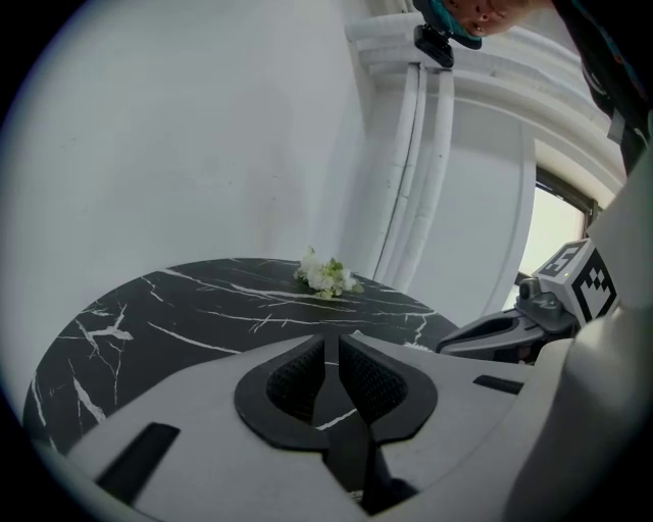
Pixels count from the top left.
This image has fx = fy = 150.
Operator: Camera-to-pixel (368, 312) range? Tell me briefly.
Robot: Pixel (368, 312) sits 13.1 inches from the camera.
Operator: Tell me how far into the scene pixel (211, 162) sits, measured from the camera. Tell me briefly.
Robot: Judging by eye, pixel (211, 162) is 11.6 inches from the camera.
Operator: How do pixel (208, 312) and pixel (211, 207) compare, which is closer to the camera? Answer in a sentence.
Robot: Of pixel (208, 312) and pixel (211, 207), nearest the camera position is pixel (208, 312).
Operator: How far does pixel (419, 184) lie from the point of view of this shot? Tell me briefly.
Robot: Pixel (419, 184) appears at a camera distance of 24.3 inches.
Operator: Give me the depth of pixel (409, 313). Tell me briefly.
Robot: Measured from the camera, pixel (409, 313) is 14.3 inches away.
Operator: Is it more than 10 inches from the camera to pixel (270, 282)?
Robot: yep
Operator: If you measured straight from pixel (270, 282) to pixel (368, 312) with a ruler, what would you get? Tell me briefly.
Robot: The estimated distance from pixel (368, 312) to pixel (270, 282) is 9.5 inches.
